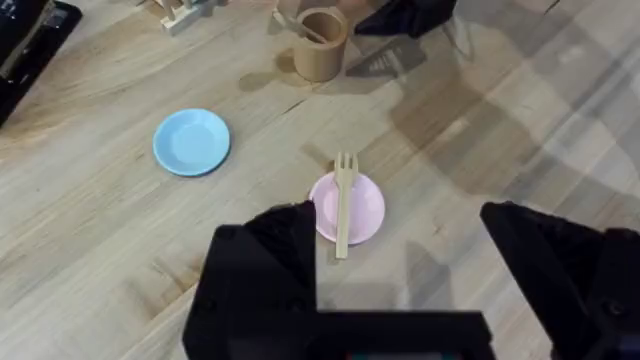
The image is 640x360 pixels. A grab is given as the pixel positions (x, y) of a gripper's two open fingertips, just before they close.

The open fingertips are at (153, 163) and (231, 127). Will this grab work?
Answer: Yes

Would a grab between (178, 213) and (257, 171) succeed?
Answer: No

